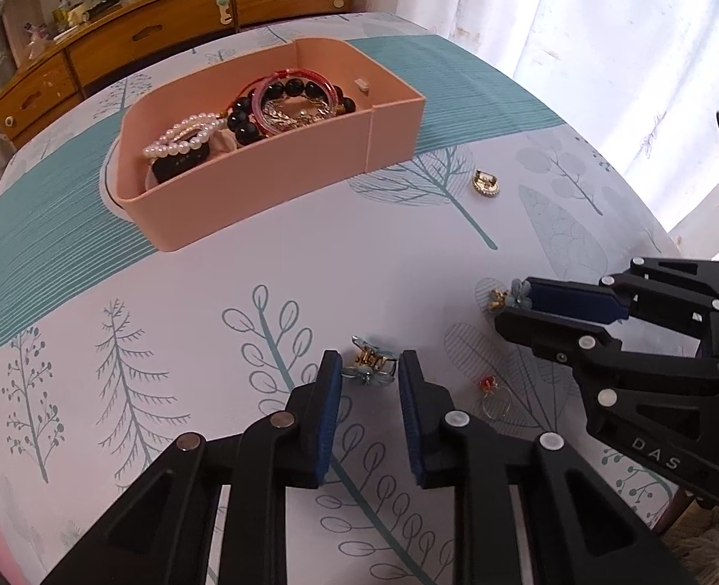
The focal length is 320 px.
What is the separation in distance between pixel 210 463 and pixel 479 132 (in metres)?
0.270

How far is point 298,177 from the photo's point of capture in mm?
165

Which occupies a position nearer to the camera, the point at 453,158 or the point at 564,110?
the point at 453,158

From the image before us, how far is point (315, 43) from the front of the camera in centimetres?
19.6

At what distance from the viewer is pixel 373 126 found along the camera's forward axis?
156mm

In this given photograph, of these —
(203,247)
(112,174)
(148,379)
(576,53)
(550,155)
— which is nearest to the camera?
(148,379)

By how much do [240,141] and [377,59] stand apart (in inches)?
8.14

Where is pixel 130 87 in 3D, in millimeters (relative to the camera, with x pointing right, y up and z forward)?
(-293, 248, 251)

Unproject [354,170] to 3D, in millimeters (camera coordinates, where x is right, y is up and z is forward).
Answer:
(-3, 74, 182)

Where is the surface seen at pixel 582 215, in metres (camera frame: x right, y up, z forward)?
(0.168, 0.056, 0.190)

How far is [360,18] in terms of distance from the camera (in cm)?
34.5

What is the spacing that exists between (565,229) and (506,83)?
0.219 meters

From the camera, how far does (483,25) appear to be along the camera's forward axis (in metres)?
0.364

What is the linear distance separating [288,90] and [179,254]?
0.140m

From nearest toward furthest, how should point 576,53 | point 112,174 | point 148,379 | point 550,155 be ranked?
point 148,379 < point 112,174 < point 550,155 < point 576,53

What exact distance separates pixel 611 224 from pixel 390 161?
0.186m

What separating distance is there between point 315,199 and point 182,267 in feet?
0.283

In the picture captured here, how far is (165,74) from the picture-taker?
0.259m

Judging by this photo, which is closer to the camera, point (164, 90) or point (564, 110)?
point (164, 90)

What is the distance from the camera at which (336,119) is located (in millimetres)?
142

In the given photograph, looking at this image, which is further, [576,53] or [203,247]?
[576,53]

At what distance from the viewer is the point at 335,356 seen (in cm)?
11.9

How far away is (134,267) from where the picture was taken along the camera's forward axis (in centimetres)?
15.3
